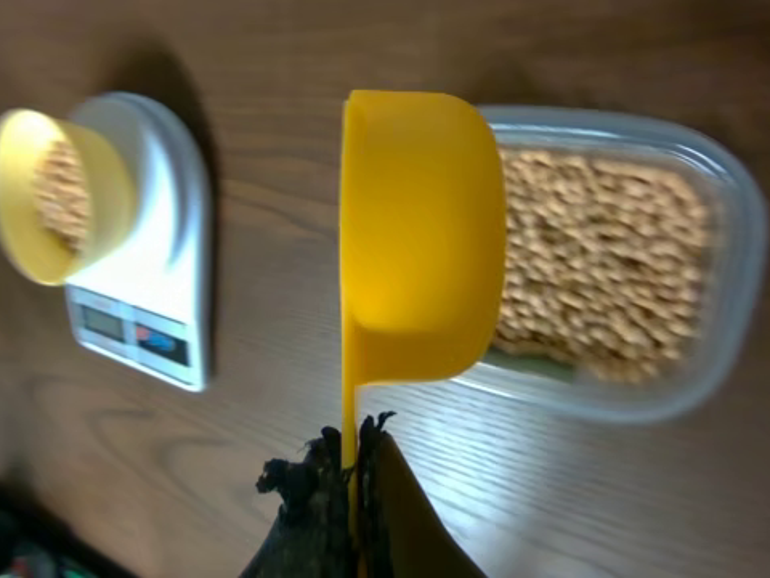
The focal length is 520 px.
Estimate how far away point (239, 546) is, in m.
0.447
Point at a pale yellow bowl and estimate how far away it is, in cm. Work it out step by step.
Location: (26, 130)
Edge pixels: (3, 116), (99, 259)
Size in the image = sqrt((99 - 3)**2 + (259 - 116)**2) = 172 px
Actual size ~ 12.1 cm
Depth = focal length * actual size / size in the image = 520 * 12.1 / 172 = 36.6 cm
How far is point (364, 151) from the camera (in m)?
0.090
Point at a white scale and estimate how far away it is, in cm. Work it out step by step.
Location: (140, 294)
Edge pixels: (137, 367), (140, 96)
Size in the image = sqrt((140 - 137)**2 + (367 - 96)**2) = 271 px
Actual size ~ 21.8 cm
Depth = focal length * actual size / size in the image = 520 * 21.8 / 271 = 41.8 cm
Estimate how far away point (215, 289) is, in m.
0.399
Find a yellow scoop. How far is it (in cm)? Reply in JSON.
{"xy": [422, 227], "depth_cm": 8.8}
